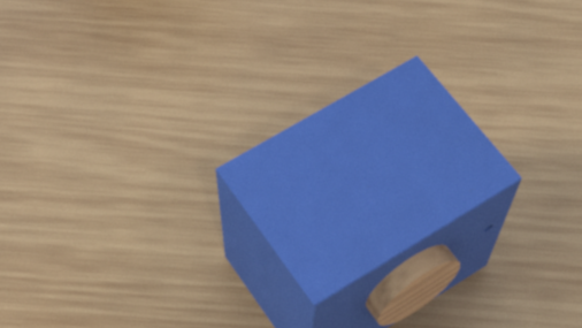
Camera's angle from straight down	30 deg
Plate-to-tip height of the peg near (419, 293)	8 mm
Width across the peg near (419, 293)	40 mm
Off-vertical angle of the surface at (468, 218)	1 deg
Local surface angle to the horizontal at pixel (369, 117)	0 deg
